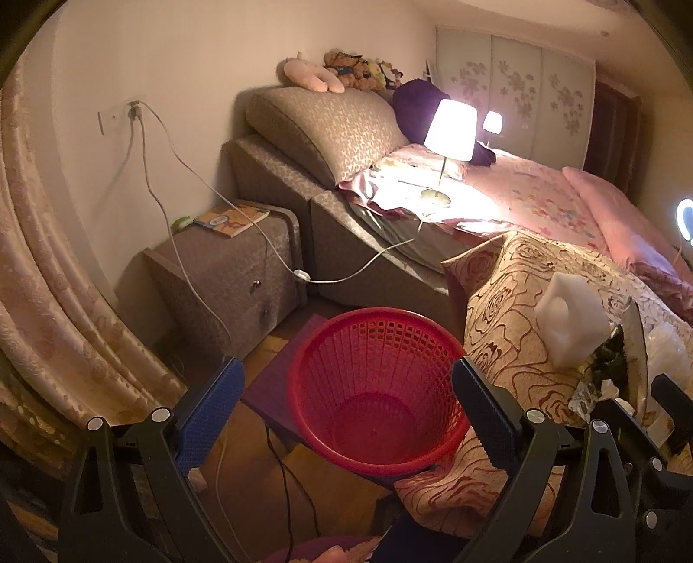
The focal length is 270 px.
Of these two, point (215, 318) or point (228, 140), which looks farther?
point (228, 140)

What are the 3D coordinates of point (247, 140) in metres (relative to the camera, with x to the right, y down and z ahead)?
(-0.387, -0.578, 0.882)

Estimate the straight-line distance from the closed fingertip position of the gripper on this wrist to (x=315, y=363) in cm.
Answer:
20.3

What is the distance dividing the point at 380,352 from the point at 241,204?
846 mm

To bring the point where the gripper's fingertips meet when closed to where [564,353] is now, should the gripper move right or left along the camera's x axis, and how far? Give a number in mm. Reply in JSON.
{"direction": "right", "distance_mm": 206}

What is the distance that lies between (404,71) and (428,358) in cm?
274.8

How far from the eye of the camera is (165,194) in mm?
747

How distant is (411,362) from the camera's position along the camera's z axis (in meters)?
0.358

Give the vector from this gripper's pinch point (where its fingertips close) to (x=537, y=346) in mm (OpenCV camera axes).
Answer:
(196, 25, 88)

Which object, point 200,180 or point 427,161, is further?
point 427,161

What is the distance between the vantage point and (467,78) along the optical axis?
2.419 m

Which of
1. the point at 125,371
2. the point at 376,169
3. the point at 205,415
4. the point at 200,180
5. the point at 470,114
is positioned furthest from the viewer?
the point at 376,169

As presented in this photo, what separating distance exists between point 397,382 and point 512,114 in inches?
147.91

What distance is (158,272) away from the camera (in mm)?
687

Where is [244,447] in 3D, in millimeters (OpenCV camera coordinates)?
(-318, 494, 680)

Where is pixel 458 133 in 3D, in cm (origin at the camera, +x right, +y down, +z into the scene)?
(34.6, -48.0, 68.0)

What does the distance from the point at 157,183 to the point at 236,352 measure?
2.156 feet

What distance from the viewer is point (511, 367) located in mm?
205

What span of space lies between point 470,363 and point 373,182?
0.924m

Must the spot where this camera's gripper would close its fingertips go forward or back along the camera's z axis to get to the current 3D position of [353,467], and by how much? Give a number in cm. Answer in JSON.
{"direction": "forward", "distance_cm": 7.1}

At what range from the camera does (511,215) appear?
803mm

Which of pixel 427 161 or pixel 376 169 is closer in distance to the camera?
pixel 376 169

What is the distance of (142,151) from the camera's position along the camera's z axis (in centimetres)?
59.7

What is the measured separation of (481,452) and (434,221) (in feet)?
2.410

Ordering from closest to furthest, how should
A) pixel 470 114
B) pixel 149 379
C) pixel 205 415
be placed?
1. pixel 205 415
2. pixel 149 379
3. pixel 470 114

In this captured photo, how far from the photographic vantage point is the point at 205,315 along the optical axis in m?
0.664

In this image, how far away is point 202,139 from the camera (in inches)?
30.99
